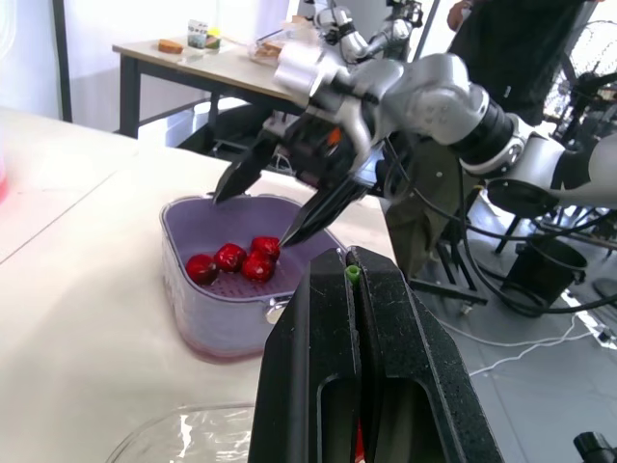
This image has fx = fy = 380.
Q1. how far between the stem near (351, 272) and the spot at pixel (519, 151)
A1. 31.1 centimeters

Q2. Estimate the camera's range to the spot at pixel (367, 101).
A2. 28.5 centimeters

Q3. From where the camera stands, is the spot at pixel (547, 40) or the stem near (351, 272) closer?
A3. the stem near (351, 272)

Q4. I'm wondering how far the spot at pixel (547, 40) is from the spot at pixel (467, 101).
A4. 91.3 centimeters

Q5. Tell me the distance from the viewpoint to the spot at pixel (250, 167).
A5. 31.7 centimeters

Q6. Give me the range from the camera to the spot at pixel (247, 334).
A6. 28.6 centimeters

